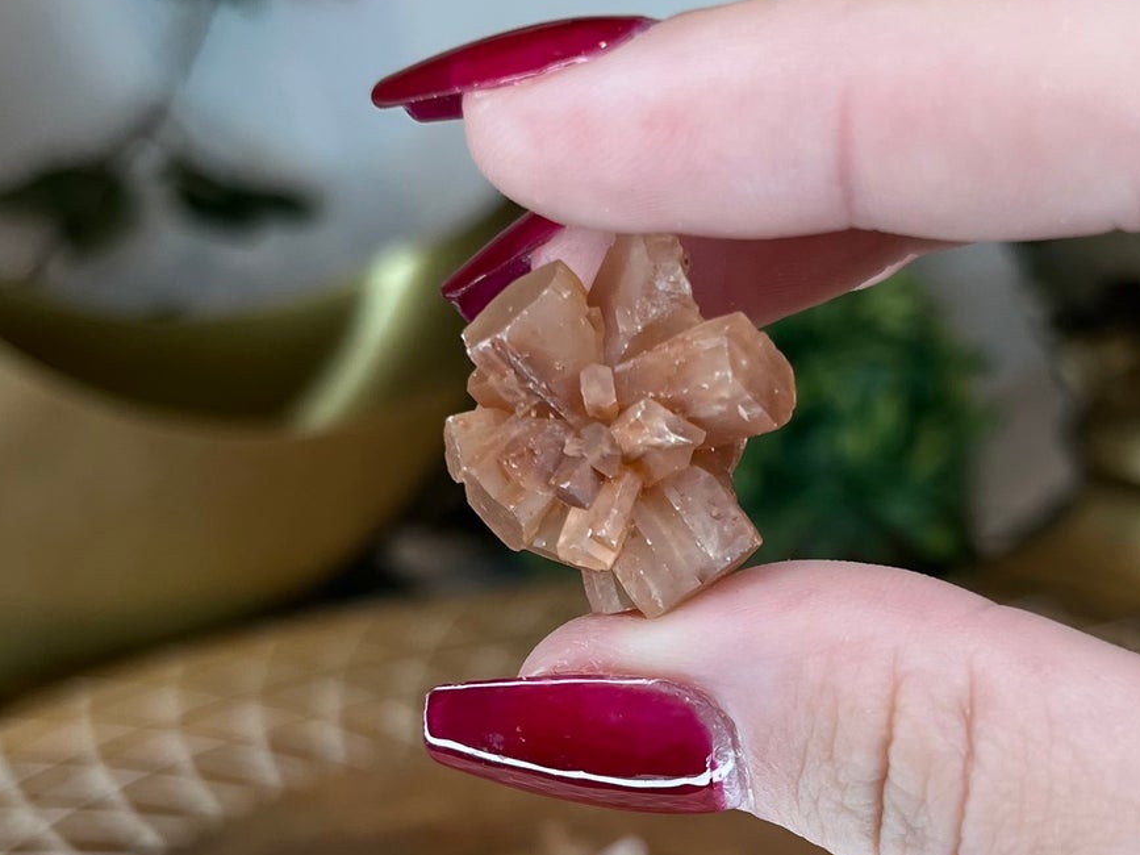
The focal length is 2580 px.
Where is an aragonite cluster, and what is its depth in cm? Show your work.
Position in the image: (616, 428)
Edge pixels: (612, 246), (654, 612)
Size in pixels = sqrt((654 - 612)**2 + (612 - 246)**2) = 368 px
Actual size ~ 2.4 cm
Depth = focal length * actual size / size in pixels = 2580 * 2.4 / 368 = 16.8 cm
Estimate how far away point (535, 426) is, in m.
0.168
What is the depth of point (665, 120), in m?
0.160
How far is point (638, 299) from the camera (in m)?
0.170
